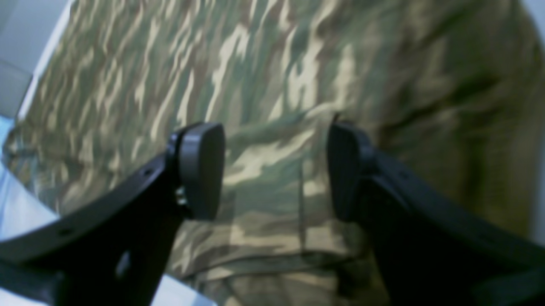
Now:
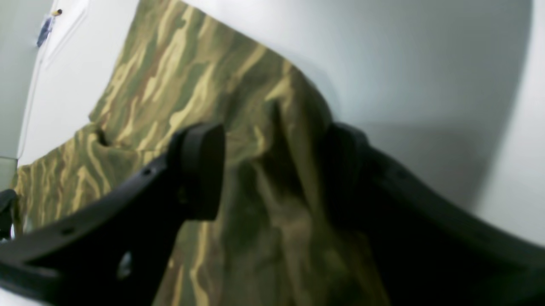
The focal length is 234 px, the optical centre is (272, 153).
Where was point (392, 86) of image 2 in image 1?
out of view
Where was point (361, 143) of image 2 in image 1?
on the gripper
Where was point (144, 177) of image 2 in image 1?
on the gripper
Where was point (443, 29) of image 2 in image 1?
out of view
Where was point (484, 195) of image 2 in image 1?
out of view
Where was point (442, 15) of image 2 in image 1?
out of view
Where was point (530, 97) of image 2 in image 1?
out of view
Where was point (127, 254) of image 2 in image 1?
on the gripper
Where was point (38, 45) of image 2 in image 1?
out of view
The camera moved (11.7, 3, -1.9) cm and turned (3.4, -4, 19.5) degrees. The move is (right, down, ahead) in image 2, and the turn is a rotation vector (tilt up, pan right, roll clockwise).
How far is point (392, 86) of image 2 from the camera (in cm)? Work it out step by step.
In image 1: out of view, so can't triangulate
Depth ≈ 11.1 cm
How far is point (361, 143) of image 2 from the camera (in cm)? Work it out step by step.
In image 1: it moves with the camera, so can't triangulate
Depth ≈ 8.2 cm
